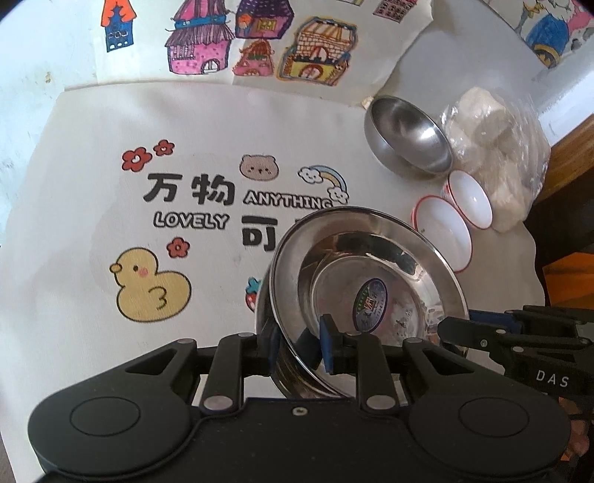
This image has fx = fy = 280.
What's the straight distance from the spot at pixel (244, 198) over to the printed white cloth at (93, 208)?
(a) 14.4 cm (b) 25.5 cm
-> (a) 14.4 cm
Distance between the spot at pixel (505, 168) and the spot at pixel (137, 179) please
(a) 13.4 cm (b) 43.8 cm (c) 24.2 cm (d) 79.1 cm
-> (b) 43.8 cm
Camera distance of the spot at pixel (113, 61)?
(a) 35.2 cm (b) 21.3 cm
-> (b) 21.3 cm
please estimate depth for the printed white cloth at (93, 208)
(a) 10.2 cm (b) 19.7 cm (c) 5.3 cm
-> (b) 19.7 cm
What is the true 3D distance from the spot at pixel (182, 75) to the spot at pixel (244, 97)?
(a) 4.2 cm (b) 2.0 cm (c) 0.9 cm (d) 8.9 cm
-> (d) 8.9 cm
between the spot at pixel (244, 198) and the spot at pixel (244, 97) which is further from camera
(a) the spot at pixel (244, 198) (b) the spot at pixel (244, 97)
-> (b) the spot at pixel (244, 97)
